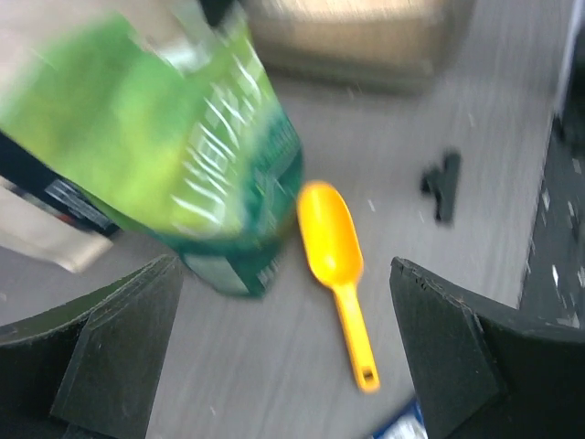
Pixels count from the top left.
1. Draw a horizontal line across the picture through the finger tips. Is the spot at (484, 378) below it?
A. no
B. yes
B
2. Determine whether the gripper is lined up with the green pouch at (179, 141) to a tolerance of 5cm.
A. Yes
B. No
B
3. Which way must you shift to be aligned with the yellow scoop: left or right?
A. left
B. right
B
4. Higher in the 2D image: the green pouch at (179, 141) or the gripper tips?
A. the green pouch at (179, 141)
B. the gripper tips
A
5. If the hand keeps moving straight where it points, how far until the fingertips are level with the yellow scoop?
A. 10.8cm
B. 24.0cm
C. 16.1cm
C
